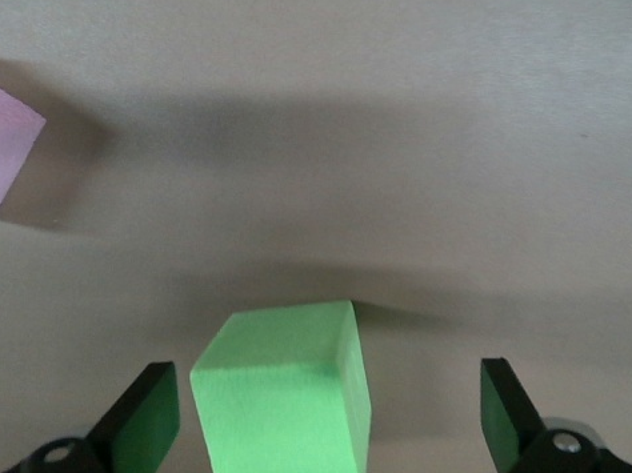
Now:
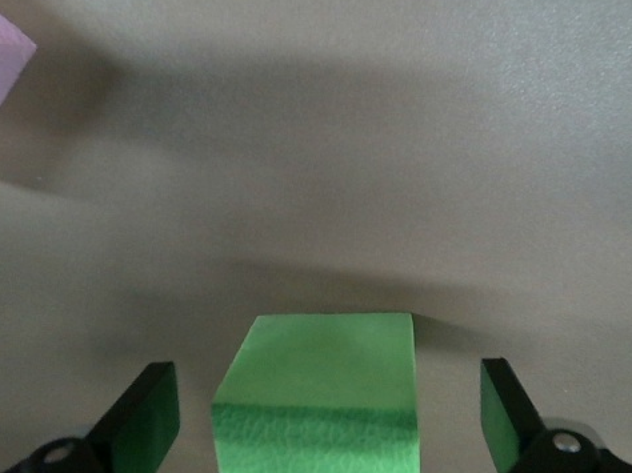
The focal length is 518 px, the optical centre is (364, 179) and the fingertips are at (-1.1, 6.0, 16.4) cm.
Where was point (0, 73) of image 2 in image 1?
[20, 144]
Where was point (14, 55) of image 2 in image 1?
[29, 129]
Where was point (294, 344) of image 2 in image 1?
[256, 330]
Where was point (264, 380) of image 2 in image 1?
[230, 356]
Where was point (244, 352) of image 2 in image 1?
[218, 339]
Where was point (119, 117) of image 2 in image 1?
[113, 168]
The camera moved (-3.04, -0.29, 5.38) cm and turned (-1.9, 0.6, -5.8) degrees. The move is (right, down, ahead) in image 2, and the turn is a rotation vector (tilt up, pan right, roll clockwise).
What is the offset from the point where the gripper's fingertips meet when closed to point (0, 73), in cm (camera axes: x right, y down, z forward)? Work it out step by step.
In image 1: (20, 144)
Lens distortion: small
Without the rotation = (20, 144) rotated by (1.9, -0.6, 5.8) degrees = (17, 91)
Shift in y = 91 − 73 = 18 px
Pixels from centre = 91 − 179 = -88 px
Depth = (focal length × move down − pixels from centre × move ahead) ÷ shift = (518 × (-0.29) − (-88) × 5.38) ÷ 18 = (-150.22 − (-473.44)) ÷ 18 = 323.22 ÷ 18 = 18.0 cm
Right of the camera ≈ -12.9 cm
Down from the camera ≈ -3.7 cm
Offset = (right, down, depth) − fingertips = (-12.9, -3.7, 18.0) − (-1.1, 6.0, 16.4) = (-11.8, -9.7, 1.6) cm
Would closing now pinch that exact spot? no
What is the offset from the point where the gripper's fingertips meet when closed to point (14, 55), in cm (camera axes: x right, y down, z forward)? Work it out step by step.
In image 1: (29, 129)
Lens distortion: small
Without the rotation = (29, 129) rotated by (1.9, -0.6, 5.8) degrees = (27, 77)
Shift in y = 77 − 55 = 22 px
Pixels from centre = 77 − 179 = -102 px
Depth = (focal length × move down − pixels from centre × move ahead) ÷ shift = (518 × (-0.29) − (-102) × 5.38) ÷ 22 = (-150.22 − (-548.76)) ÷ 22 = 398.54 ÷ 22 = 18.1 cm
Right of the camera ≈ -12.4 cm
Down from the camera ≈ -4.4 cm
Offset = (right, down, depth) − fingertips = (-12.4, -4.4, 18.1) − (-1.1, 6.0, 16.4) = (-11.3, -10.4, 1.7) cm
Would closing now pinch that exact spot? no
